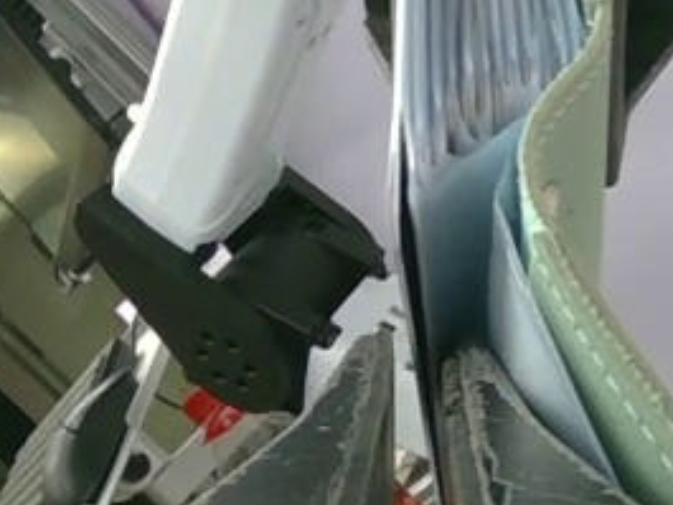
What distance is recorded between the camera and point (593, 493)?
0.291 feet

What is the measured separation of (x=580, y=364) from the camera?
0.115 m

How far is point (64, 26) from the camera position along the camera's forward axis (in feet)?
2.708

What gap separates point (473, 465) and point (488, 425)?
0.010 m

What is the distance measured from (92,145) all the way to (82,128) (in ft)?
0.044

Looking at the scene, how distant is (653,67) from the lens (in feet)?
0.728

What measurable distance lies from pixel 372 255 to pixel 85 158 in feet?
0.947

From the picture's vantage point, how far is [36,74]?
70.0cm

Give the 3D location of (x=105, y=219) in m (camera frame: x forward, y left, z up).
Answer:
(0.487, 0.099, 0.015)

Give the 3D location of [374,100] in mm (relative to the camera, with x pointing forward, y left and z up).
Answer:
(782, -29, 109)

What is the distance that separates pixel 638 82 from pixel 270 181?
29.2 centimetres

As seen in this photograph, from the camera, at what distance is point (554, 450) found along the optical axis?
9.9cm

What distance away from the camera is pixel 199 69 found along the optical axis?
1.436ft

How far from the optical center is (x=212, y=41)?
16.81 inches

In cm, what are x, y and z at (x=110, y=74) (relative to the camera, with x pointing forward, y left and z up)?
(82.9, 16.6, 13.3)

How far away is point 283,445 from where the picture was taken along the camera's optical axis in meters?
0.103
